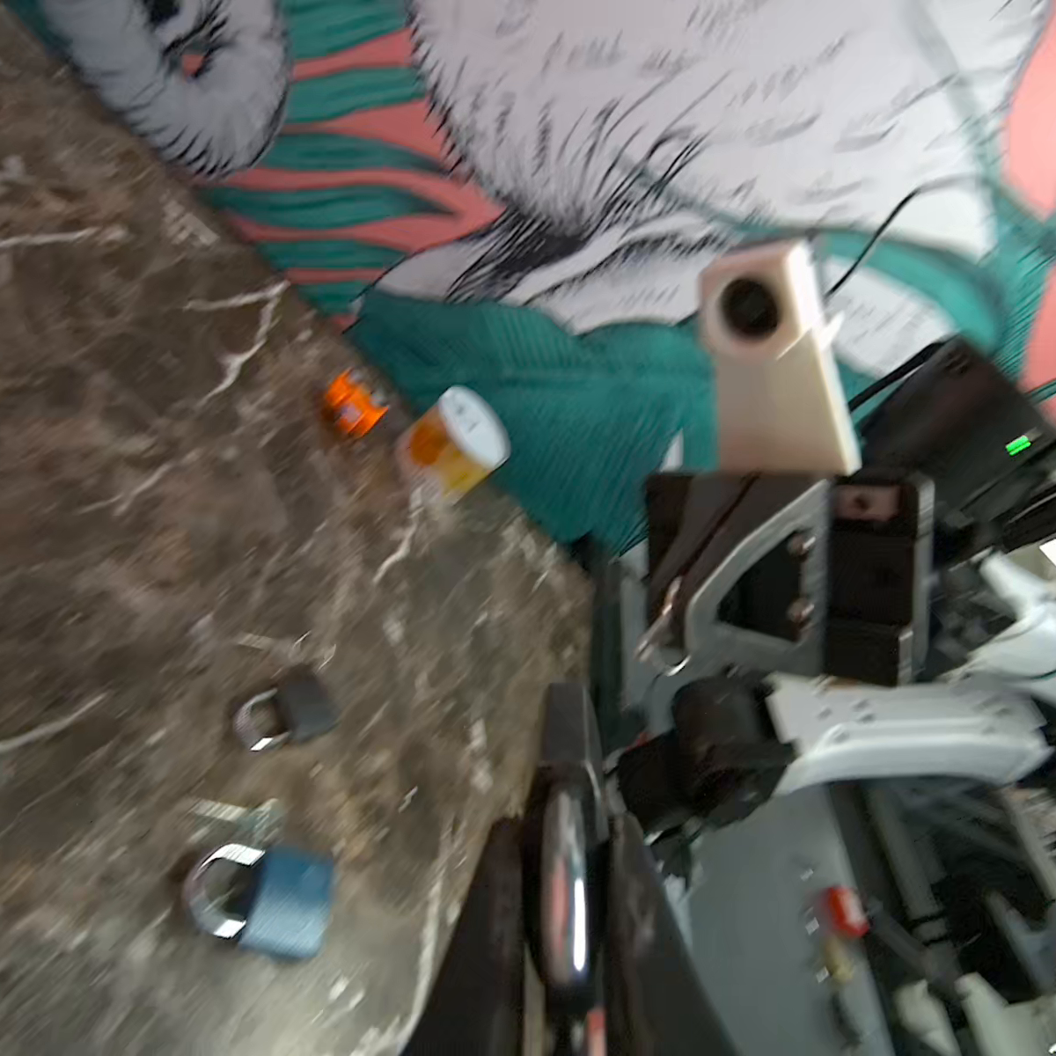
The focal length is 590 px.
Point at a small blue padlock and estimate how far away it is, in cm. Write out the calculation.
Location: (289, 904)
Edges: (186, 878), (330, 914)
Apparent size = √((330 - 186)² + (914 - 878)²) = 148 px
True size ≈ 6.2 cm
Depth = focal length · true size / apparent size = 590 · 6.2 / 148 = 24.7 cm
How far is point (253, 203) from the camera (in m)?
0.56
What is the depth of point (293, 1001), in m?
0.26
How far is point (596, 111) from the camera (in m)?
0.51
